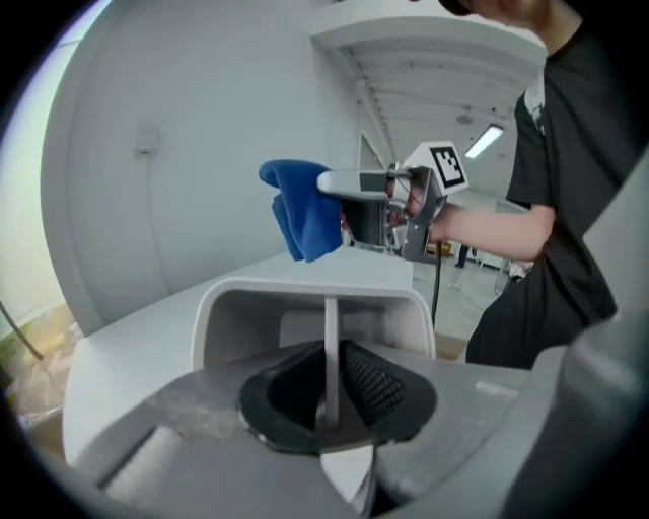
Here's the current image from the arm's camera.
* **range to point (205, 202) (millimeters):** 486
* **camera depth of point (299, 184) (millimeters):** 153
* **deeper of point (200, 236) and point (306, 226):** point (200, 236)
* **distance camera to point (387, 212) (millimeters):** 176
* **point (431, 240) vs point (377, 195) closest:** point (377, 195)
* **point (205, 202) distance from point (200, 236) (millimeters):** 139
